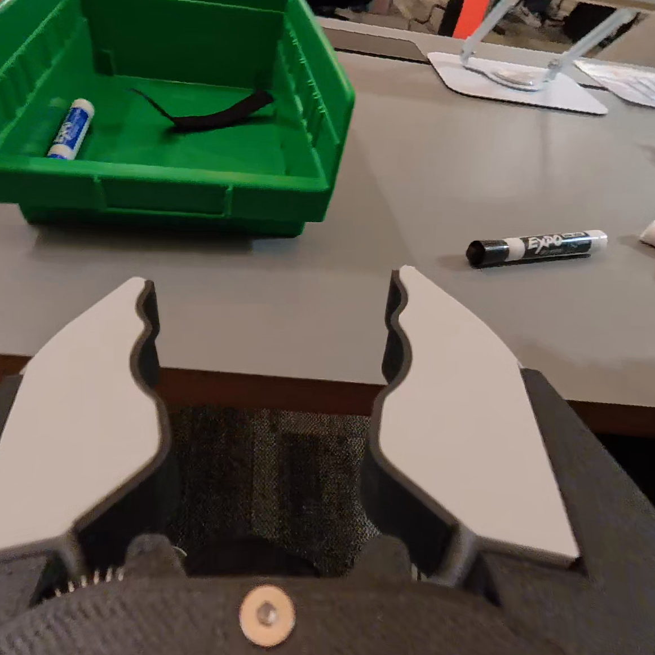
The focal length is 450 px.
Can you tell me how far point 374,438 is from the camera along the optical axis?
0.078 m

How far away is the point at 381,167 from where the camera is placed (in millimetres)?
423

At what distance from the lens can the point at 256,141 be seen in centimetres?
40.3

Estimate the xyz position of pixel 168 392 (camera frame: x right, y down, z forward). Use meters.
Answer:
(-0.089, 0.034, 0.239)

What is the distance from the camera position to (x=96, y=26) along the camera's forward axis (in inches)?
16.03

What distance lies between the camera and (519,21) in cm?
451.4

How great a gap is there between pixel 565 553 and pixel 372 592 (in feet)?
0.093

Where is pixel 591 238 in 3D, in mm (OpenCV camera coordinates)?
(195, -70, 371)

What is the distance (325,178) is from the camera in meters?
0.281

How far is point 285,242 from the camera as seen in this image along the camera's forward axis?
0.317 m

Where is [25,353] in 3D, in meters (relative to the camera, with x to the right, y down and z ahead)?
(-0.152, 0.012, 0.210)

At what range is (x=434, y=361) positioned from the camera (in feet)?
0.315

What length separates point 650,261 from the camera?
0.401 meters
